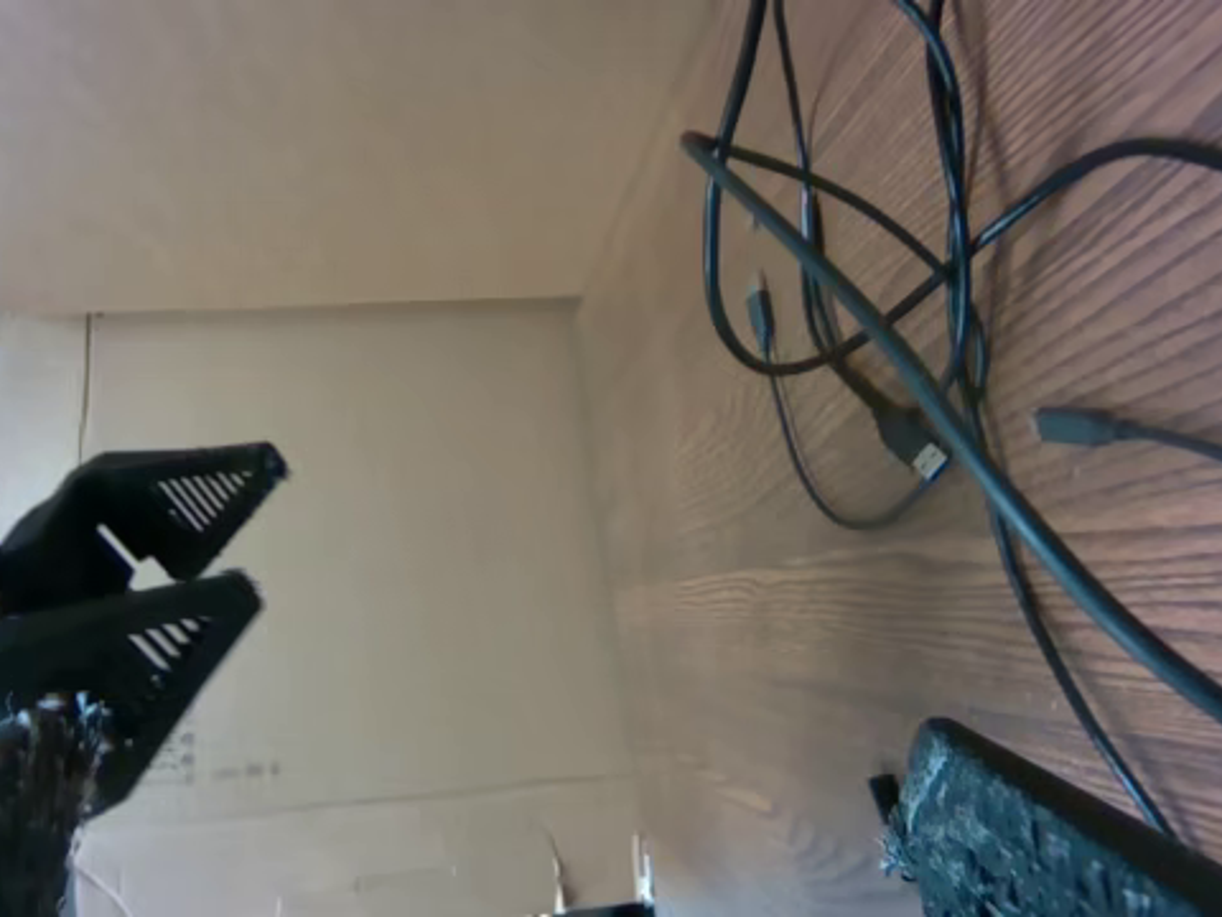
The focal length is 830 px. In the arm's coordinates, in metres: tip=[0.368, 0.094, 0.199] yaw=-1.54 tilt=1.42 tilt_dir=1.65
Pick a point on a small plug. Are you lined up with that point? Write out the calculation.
Small plug: at (1067, 424)
Spot straight below the gripper: right of the picture
Offset right in the picture ≈ -0.156 m
Offset up in the picture ≈ -0.043 m
Picture right, in the arm's axes = (cos(yaw), sin(yaw)) = (cos(-1.54), sin(-1.54)) = (0.031, -1.000)
Picture up, in the arm's axes = (-sin(yaw), cos(yaw)) = (1.000, 0.031)
Move = offset right * picture right + offset up * picture up = -0.156 * (0.031, -1.000) + (-0.043) * (1.000, 0.031) = (-0.048, 0.155) m
New position = tip + move = (0.368, 0.094) + (-0.048, 0.155) = (0.320, 0.249) m
Length of the move = sqrt((-0.048)^2 + 0.155^2) = 0.162 m
Lined up (within 0.02 m)? 0.162 >= 0.02, so no
